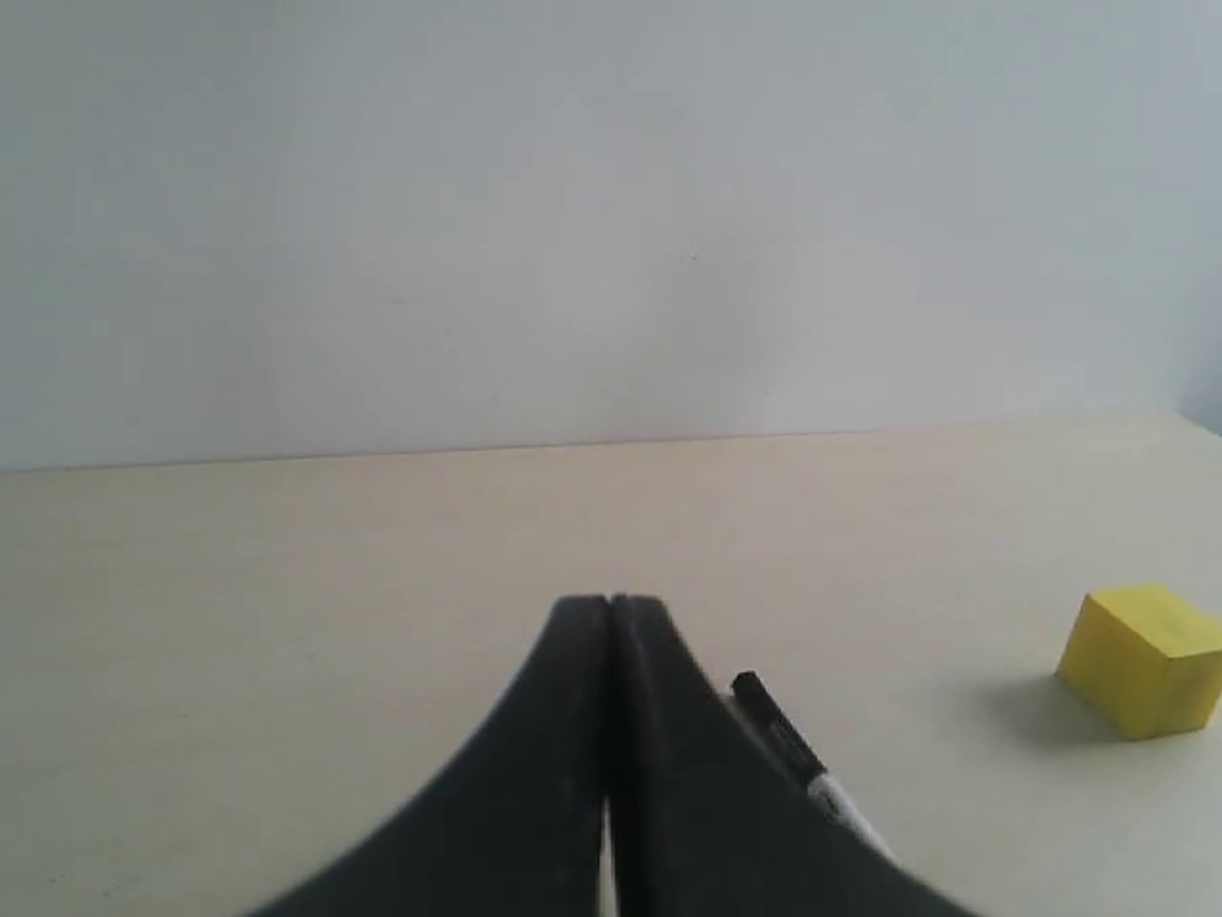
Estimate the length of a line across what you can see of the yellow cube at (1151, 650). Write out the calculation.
Physical size ≈ 8.9 cm
Endpoints: (1116, 729), (1176, 595)
Apparent size = sqrt((1176 - 1116)^2 + (729 - 595)^2) = 147 px
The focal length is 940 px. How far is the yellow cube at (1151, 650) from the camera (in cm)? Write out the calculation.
Distance from the camera = focal length * physical size / apparent size = 940 * 8.9 / 147 = 56.9 cm
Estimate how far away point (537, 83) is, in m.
0.640
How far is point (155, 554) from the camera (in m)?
0.570
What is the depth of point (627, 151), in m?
0.683
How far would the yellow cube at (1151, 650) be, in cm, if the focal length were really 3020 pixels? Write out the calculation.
Distance from the camera = focal length * physical size / apparent size = 3020 * 8.9 / 147 = 182.8 cm
